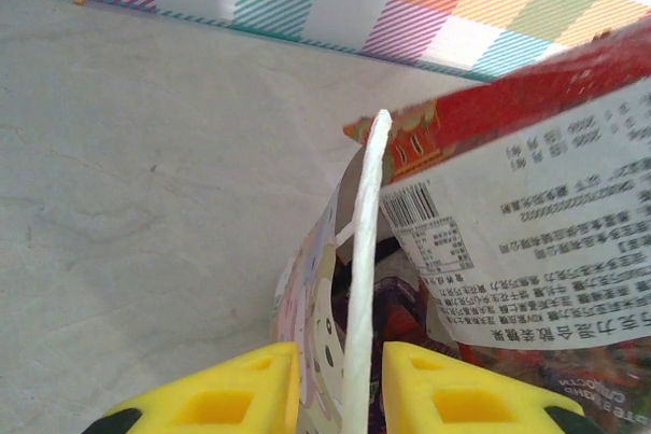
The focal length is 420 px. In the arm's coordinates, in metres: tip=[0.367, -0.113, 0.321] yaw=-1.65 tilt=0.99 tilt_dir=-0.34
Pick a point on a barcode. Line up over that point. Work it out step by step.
Barcode: at (410, 206)
Spot straight below the gripper: (204, 410)
Gap right in the picture ≈ 0.030 m
Gap up in the picture ≈ 0.052 m
Picture right, in the arm's axes = (cos(yaw), sin(yaw)) = (cos(-1.65), sin(-1.65)) = (-0.079, -0.997)
Picture up, in the arm's axes = (-sin(yaw), cos(yaw)) = (0.997, -0.079)
Move = gap right × picture right + gap up × picture up = 0.030 × (-0.079, -0.997) + 0.052 × (0.997, -0.079) = (0.049, -0.034) m
New position = tip + move = (0.367, -0.113) + (0.049, -0.034) = (0.416, -0.147) m
Length of the move = √(0.049² + (-0.034)²) = 0.060 m
Lined up before the move (within 0.02 m)? 0.060 ≥ 0.02, so no
